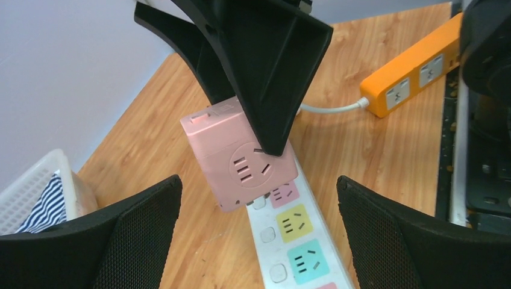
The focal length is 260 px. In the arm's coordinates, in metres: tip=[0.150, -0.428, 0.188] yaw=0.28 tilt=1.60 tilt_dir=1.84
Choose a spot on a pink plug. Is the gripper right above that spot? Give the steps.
Pink plug: at (243, 171)
Where the gripper would land: (324, 257)
Gap right in the picture ≈ -0.013 m
Gap up in the picture ≈ 0.012 m
Picture right, in the arm's axes = (cos(yaw), sin(yaw)) = (cos(0.28), sin(0.28)) = (0.961, 0.276)
Picture up, in the arm's axes = (-sin(yaw), cos(yaw)) = (-0.276, 0.961)
Move = gap right × picture right + gap up × picture up = -0.013 × (0.961, 0.276) + 0.012 × (-0.276, 0.961) = (-0.016, 0.008) m
Goal = tip + move = (0.150, -0.428) + (-0.016, 0.008) = (0.134, -0.420) m
Distance to move = √((-0.016)² + 0.008²) = 0.018 m
Lined up (within 0.02 m)? 0.018 < 0.02, so yes
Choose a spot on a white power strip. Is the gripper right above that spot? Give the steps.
White power strip: at (300, 264)
Where the gripper would land: (324, 257)
Gap right in the picture ≈ -0.024 m
Gap up in the picture ≈ -0.004 m
Picture right, in the arm's axes = (cos(yaw), sin(yaw)) = (cos(0.28), sin(0.28)) = (0.961, 0.276)
Picture up, in the arm's axes = (-sin(yaw), cos(yaw)) = (-0.276, 0.961)
Move = gap right × picture right + gap up × picture up = -0.024 × (0.961, 0.276) + (-0.004) × (-0.276, 0.961) = (-0.022, -0.010) m
Goal = tip + move = (0.150, -0.428) + (-0.022, -0.010) = (0.128, -0.438) m
Distance to move = √((-0.022)² + (-0.010)²) = 0.024 m
Lined up (within 0.02 m)? 0.024 ≥ 0.02, so no
